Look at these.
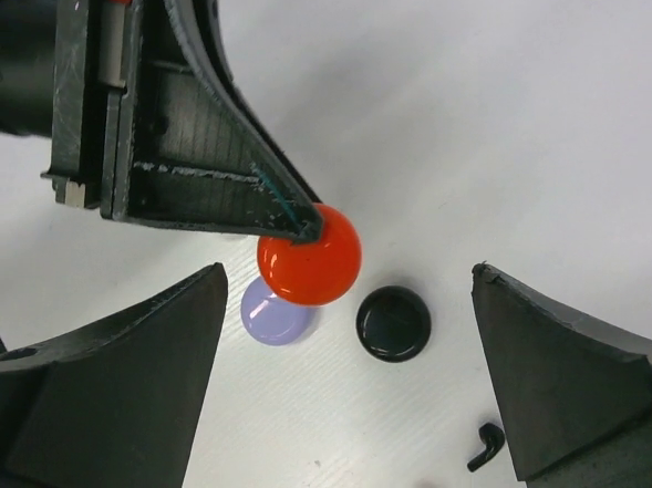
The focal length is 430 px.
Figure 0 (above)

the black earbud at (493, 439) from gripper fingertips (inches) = 7.3
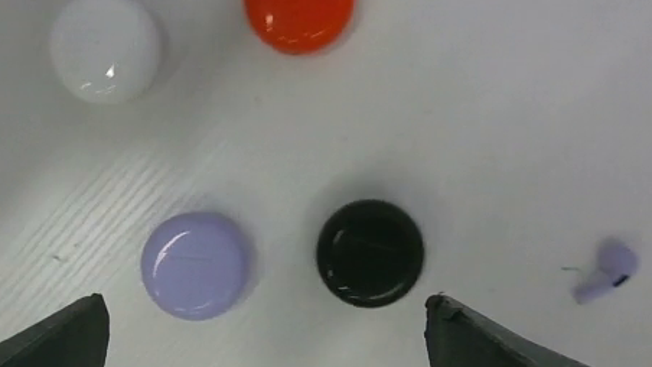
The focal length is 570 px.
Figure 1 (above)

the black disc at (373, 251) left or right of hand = right
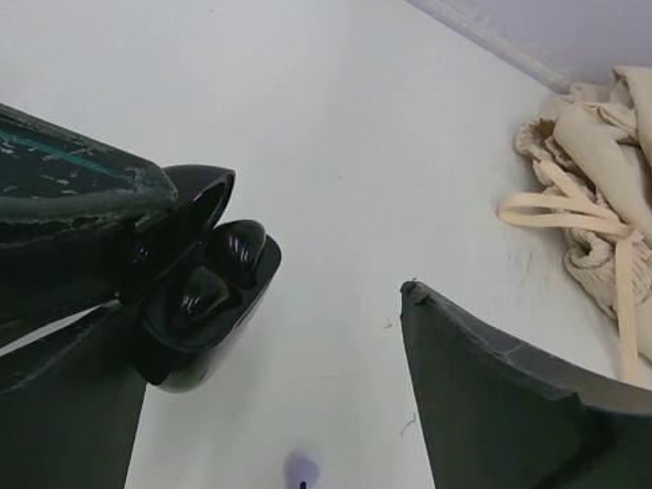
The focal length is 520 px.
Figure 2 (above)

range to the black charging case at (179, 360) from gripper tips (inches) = 1.8
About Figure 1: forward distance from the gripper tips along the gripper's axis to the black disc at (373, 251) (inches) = 2.8
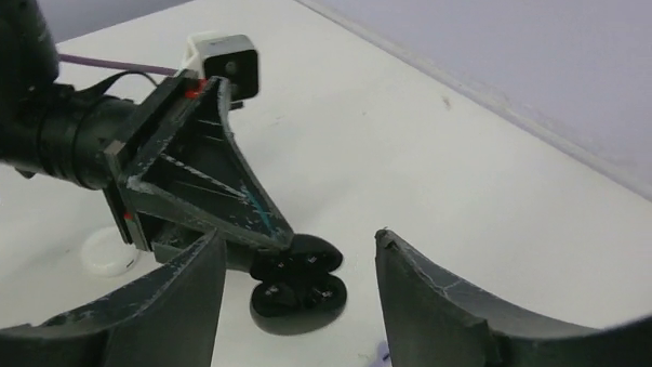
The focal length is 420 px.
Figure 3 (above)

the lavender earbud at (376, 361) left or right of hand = right
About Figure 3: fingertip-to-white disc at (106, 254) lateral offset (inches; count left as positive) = +6.8
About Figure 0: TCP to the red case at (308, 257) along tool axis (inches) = 1.1
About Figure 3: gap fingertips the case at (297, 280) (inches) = 2.5
